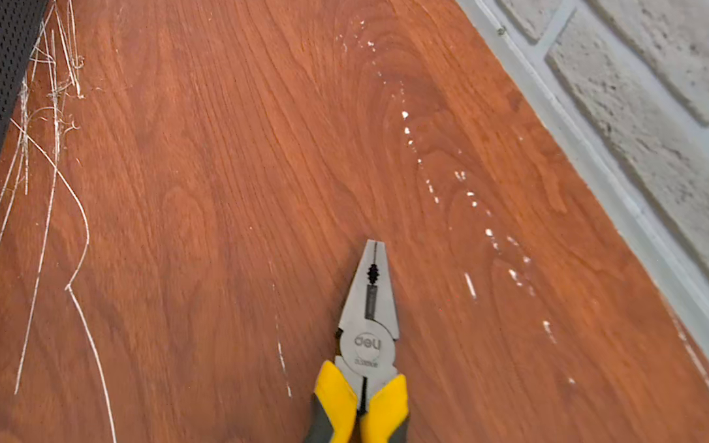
Of the spot at pixel x=57, y=252 and the spot at pixel x=76, y=93, the one in front from the camera's view is the spot at pixel x=57, y=252.
Between the spot at pixel x=101, y=154 and the spot at pixel x=32, y=175, the distance is 35mm.
Between the spot at pixel x=101, y=154 and the spot at pixel x=605, y=232, the one that lies farther from the camera is the spot at pixel x=605, y=232.
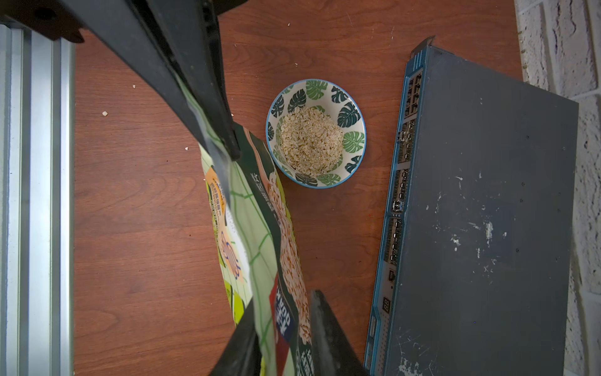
Of the spot at pixel x=419, y=344 and the spot at pixel x=114, y=17, the one in front from the camera's view is the spot at pixel x=114, y=17.
Between the spot at pixel x=57, y=193 and the spot at pixel x=290, y=140, the distance is 283mm.
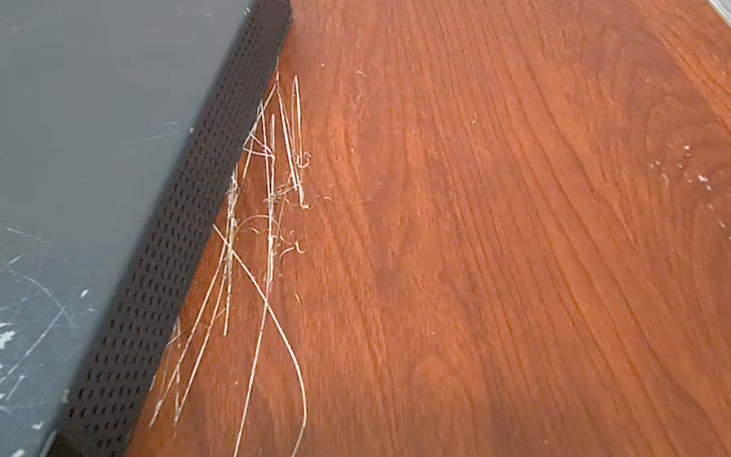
Of the spot at pixel x=322, y=17 and the spot at pixel x=60, y=78, the one in front from the camera's view is the spot at pixel x=60, y=78.
Between the spot at pixel x=322, y=17 and the spot at pixel x=566, y=151, the distance is 165mm.
